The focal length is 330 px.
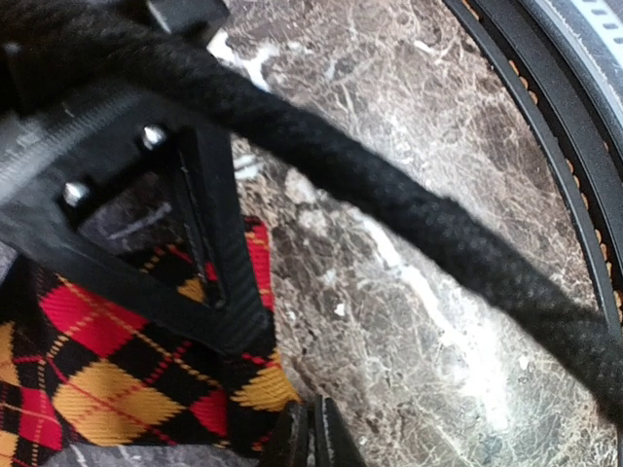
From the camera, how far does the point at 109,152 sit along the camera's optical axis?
0.06 m

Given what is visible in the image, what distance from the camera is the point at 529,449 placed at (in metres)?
0.09

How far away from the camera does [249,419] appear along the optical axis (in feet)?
0.30

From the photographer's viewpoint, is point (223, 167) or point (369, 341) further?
point (369, 341)

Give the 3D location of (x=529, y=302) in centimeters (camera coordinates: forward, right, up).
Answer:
(10.0, 8.1, -2.4)

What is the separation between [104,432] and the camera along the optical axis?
9.6 centimetres

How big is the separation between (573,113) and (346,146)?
0.357 feet

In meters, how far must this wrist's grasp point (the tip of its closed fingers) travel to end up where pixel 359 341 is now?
0.03

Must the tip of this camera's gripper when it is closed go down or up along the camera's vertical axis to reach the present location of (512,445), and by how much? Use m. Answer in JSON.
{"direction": "down", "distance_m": 0.024}

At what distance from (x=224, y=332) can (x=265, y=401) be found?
2.6 cm

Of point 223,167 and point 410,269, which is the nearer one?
point 223,167

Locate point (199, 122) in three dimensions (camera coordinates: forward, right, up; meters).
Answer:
(0.075, -0.025, 0.027)

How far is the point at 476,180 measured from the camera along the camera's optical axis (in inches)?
4.34

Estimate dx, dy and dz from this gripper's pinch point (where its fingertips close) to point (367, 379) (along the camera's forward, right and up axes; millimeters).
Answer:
(11, 19, 6)

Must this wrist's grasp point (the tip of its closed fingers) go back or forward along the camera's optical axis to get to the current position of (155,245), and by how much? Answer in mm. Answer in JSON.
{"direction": "forward", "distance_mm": 29}

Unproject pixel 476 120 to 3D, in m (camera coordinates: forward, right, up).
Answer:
(0.114, 0.068, 0.045)

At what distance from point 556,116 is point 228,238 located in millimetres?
143

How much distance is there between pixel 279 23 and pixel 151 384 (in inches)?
6.34

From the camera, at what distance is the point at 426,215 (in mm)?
110

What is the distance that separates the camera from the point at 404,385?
101 millimetres

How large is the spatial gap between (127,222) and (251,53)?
9.1 centimetres

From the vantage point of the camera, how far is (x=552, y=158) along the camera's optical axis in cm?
10.7

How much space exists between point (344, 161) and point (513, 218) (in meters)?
0.07

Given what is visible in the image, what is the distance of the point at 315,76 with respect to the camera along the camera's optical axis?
0.13 meters
